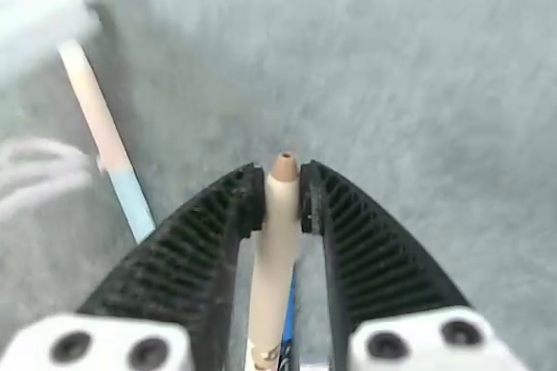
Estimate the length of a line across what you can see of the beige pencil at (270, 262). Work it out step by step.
Actual span: about 1.2 cm
Opposite edges: (254, 260), (292, 265)
Span in the image = sqrt((292 - 254)^2 + (265 - 260)^2) = 38 px
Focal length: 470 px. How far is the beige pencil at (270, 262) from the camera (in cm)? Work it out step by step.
Depth = focal length * actual span / span in the image = 470 * 1.2 / 38 = 14.8 cm
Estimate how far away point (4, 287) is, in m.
0.250
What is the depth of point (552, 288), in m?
0.266
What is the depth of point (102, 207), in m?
0.255
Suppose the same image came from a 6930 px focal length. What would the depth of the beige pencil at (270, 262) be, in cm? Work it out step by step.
Depth = focal length * actual span / span in the image = 6930 * 1.2 / 38 = 218.8 cm
